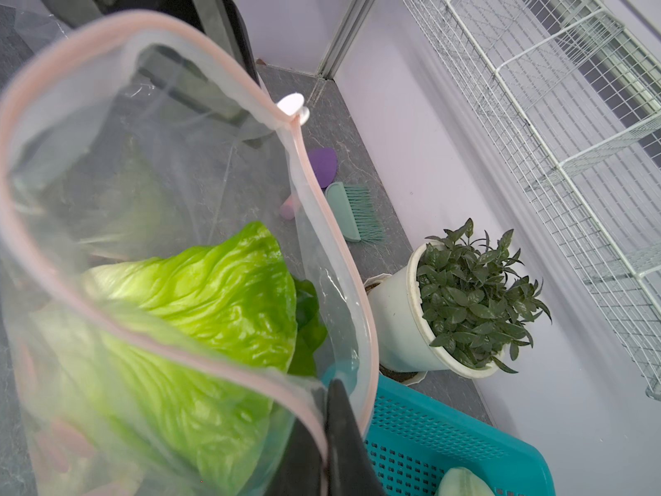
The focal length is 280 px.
The distance between the camera and the spot at pixel 632,245 comes out to 35cm.
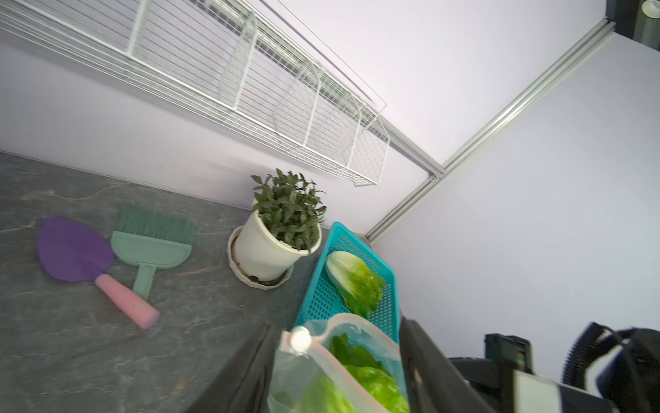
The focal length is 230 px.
The distance between the camera and the spot at pixel 256,71 comes out to 44cm.
